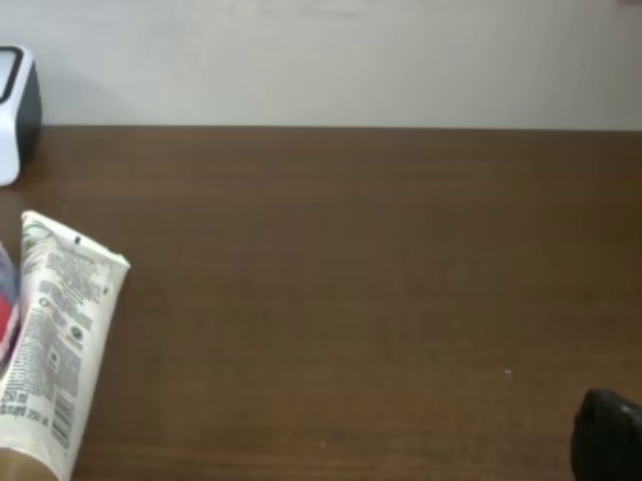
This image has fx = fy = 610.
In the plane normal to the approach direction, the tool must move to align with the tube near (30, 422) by 0.091m to the left and 0.109m down.
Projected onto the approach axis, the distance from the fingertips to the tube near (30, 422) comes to 0.108m.
